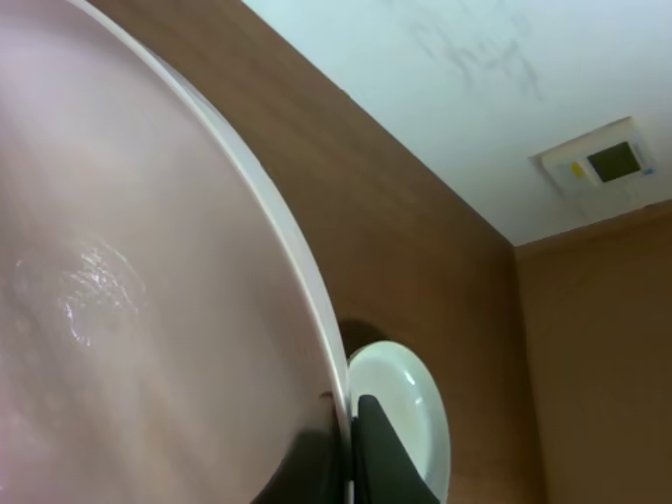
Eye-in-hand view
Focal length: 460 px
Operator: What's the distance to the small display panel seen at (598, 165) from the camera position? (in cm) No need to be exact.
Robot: About 67 centimeters
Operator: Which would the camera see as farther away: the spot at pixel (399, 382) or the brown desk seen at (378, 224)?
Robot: The brown desk seen at (378, 224)
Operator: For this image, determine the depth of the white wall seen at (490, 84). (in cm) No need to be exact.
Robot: About 56 centimeters
